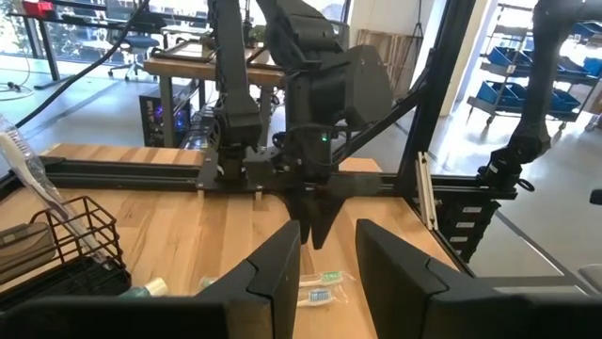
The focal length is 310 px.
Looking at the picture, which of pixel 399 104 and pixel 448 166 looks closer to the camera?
pixel 399 104

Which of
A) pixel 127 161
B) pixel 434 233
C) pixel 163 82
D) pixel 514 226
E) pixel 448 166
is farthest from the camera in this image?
pixel 448 166

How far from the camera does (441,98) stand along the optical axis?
1.813ft

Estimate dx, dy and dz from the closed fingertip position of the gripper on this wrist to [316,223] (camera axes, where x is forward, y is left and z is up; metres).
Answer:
(0.261, -0.006, -0.043)

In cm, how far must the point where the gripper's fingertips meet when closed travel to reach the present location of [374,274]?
2.7

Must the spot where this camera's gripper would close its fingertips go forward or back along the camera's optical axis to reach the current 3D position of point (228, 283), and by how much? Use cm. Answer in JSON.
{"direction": "back", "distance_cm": 4.9}

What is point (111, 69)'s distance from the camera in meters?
3.950

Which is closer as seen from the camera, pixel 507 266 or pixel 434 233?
pixel 434 233

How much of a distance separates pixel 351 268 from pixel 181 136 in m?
2.001

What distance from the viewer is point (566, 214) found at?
2426mm

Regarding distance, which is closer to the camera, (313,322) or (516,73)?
(313,322)

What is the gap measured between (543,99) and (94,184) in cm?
86.5

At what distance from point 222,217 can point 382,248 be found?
1.542ft

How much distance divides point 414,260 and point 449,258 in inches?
19.07

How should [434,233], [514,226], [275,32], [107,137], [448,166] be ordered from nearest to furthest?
1. [275,32]
2. [434,233]
3. [514,226]
4. [107,137]
5. [448,166]

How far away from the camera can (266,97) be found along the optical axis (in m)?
1.879

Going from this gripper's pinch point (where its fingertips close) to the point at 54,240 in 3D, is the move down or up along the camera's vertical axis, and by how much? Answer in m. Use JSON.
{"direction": "down", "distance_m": 0.056}

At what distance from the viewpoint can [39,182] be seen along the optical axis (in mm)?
304

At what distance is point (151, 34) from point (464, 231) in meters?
3.670

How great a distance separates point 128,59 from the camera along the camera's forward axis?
395.8cm

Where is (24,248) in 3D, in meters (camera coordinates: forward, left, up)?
(0.316, 0.291, -0.079)

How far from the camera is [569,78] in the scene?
3993 mm

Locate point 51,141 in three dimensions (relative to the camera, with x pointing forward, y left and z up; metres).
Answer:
(2.338, 1.954, 0.239)

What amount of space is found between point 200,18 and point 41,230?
11.234ft

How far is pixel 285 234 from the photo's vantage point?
90 mm

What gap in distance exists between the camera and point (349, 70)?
297 millimetres

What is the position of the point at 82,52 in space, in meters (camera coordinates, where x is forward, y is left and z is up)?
(3.589, 2.629, 1.431)
